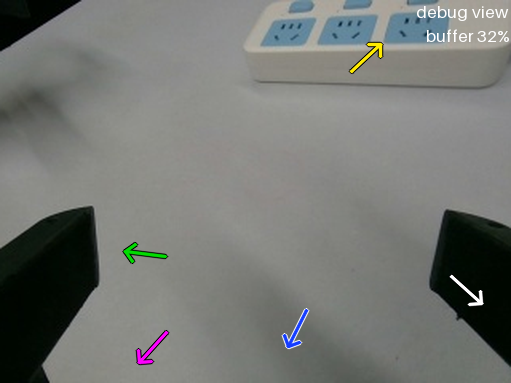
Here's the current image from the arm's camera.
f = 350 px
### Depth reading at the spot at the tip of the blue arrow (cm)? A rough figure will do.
16 cm

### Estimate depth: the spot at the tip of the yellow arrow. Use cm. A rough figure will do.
22 cm

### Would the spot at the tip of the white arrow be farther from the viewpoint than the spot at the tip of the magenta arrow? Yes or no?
no

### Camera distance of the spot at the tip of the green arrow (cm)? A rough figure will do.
22 cm

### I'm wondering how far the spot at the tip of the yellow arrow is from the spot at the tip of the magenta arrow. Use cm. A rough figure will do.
23 cm

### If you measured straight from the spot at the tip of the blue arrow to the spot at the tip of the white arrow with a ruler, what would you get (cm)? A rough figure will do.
10 cm

